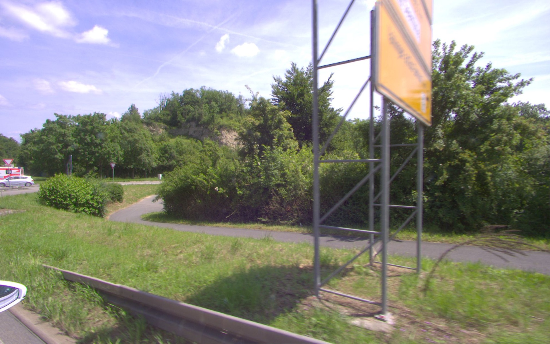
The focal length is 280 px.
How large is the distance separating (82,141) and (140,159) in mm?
10678

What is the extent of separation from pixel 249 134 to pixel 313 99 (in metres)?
13.1

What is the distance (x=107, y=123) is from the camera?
57.1 metres

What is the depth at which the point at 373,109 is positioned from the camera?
4739 millimetres

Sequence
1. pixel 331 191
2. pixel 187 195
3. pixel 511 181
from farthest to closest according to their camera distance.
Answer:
pixel 187 195
pixel 331 191
pixel 511 181

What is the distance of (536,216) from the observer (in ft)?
27.3

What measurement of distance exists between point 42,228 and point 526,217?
14.0 metres

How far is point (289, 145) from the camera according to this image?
16.5 metres

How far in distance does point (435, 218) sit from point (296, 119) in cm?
1736

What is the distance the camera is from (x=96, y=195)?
15.1 m

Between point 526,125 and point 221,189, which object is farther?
point 221,189

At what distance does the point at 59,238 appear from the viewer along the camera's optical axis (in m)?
6.65

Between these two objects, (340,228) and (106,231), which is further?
(340,228)

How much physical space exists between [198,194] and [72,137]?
48056 mm

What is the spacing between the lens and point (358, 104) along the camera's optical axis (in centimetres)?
300

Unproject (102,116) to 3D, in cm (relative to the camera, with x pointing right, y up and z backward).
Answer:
(-3491, 1177, -5671)

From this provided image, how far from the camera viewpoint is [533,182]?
27.7ft

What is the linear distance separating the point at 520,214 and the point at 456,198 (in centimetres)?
174

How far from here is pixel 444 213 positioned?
8977 mm

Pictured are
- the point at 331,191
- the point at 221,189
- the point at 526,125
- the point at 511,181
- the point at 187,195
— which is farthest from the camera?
the point at 187,195

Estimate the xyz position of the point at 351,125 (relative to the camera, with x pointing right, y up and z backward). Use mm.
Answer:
(3150, 2053, -11590)

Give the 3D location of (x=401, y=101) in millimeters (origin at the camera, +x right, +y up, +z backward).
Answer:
(1288, 745, -2877)
